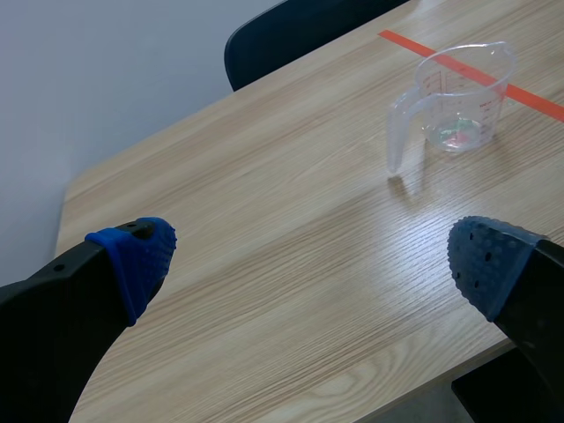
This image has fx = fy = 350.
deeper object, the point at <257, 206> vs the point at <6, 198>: point at <6, 198>
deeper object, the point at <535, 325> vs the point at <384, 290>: point at <384, 290>
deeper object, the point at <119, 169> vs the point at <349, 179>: point at <119, 169>
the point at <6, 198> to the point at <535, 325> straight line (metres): 0.69
